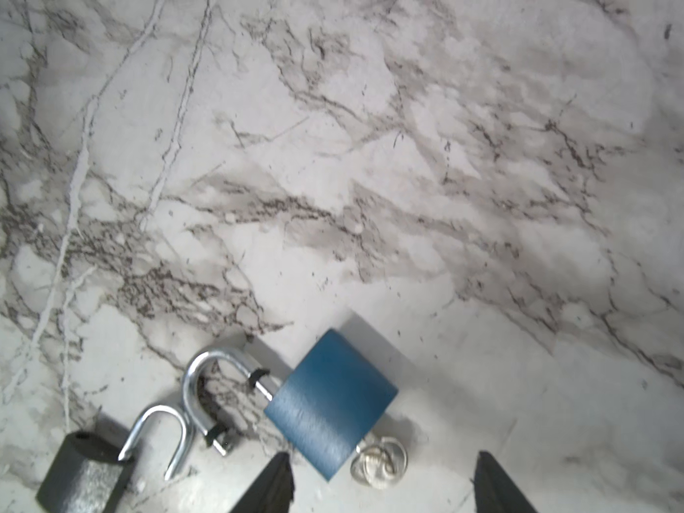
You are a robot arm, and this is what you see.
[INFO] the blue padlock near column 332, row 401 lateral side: Left.
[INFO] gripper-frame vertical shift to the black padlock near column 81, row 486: 2 in down.
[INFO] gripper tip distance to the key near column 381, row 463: 2 in.
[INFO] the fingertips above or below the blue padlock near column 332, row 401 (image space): Below.
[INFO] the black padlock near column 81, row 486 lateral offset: 5 in left.
